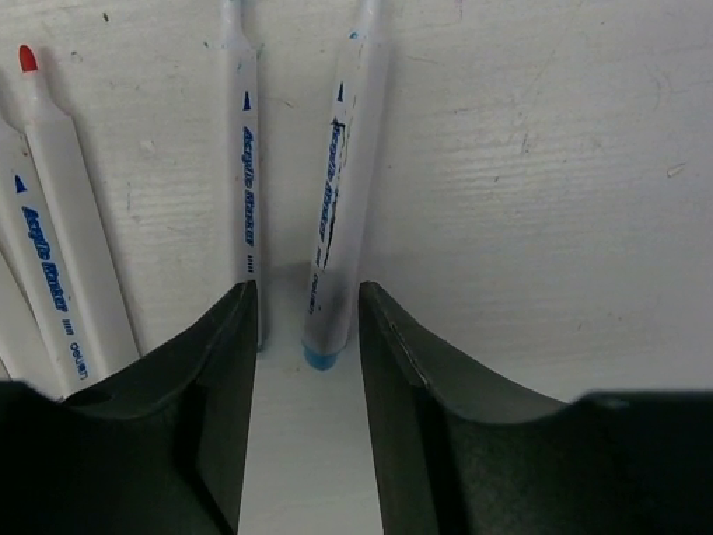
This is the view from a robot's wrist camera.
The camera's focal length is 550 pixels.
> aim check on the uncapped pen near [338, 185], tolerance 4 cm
yes
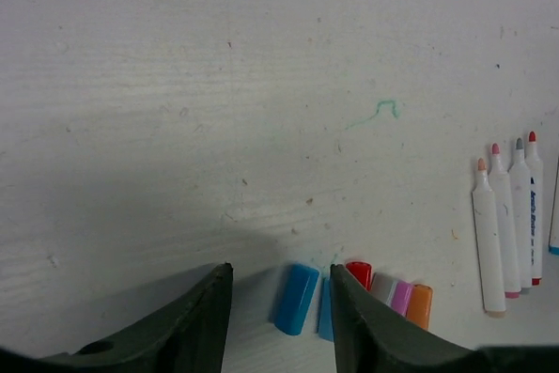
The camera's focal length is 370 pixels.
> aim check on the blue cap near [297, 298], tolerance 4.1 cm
yes
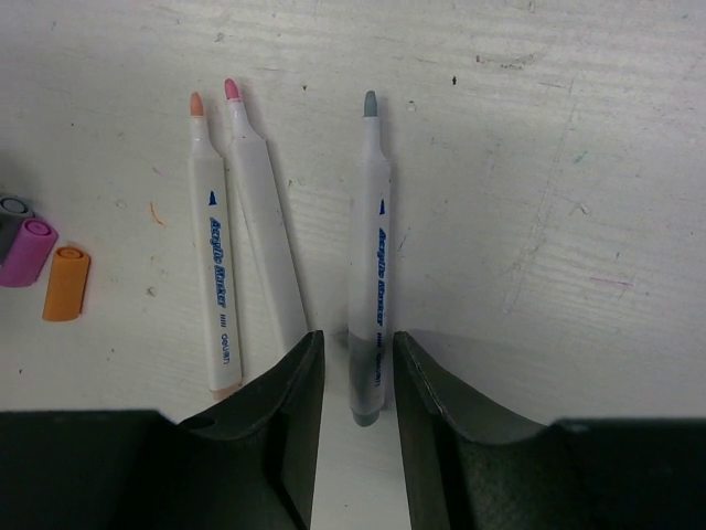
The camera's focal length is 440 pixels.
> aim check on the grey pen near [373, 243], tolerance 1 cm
no
